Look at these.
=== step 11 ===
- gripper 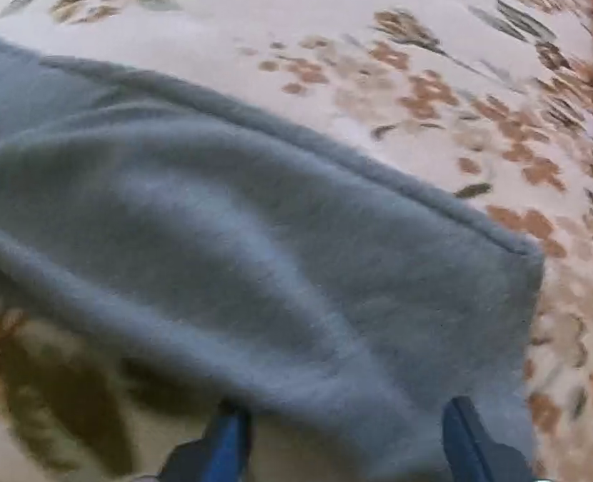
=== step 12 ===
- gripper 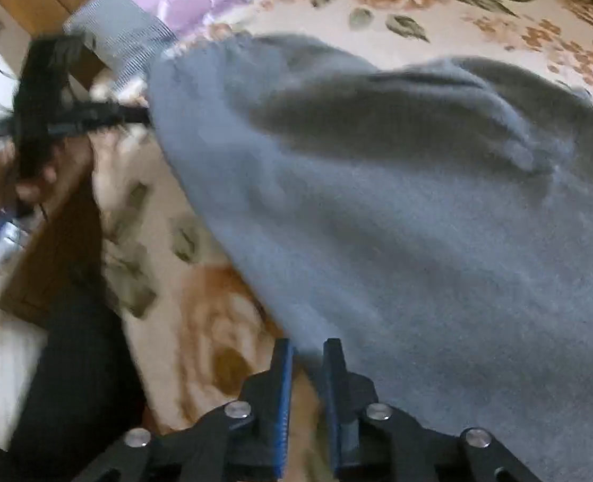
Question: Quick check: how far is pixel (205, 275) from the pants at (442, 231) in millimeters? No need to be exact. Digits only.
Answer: 155

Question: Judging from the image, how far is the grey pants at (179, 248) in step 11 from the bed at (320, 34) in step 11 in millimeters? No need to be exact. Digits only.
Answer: 198

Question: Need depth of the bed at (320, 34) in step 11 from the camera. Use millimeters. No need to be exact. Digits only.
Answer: 284

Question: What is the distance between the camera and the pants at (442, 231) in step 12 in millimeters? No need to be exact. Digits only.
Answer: 150

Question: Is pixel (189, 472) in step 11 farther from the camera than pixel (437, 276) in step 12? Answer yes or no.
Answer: no

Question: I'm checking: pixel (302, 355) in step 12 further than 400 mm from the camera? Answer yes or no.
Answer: no

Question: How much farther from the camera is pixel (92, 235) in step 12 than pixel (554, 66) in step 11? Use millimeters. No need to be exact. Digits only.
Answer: 399

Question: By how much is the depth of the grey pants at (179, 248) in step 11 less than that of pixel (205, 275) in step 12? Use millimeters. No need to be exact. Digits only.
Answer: 56

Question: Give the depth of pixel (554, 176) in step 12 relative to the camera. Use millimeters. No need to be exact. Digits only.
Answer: 135

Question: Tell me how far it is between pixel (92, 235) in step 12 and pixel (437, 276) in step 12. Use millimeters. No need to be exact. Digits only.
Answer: 785

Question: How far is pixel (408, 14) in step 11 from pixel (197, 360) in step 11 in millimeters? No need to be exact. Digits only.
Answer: 298

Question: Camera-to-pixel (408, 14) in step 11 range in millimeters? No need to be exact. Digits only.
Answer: 307

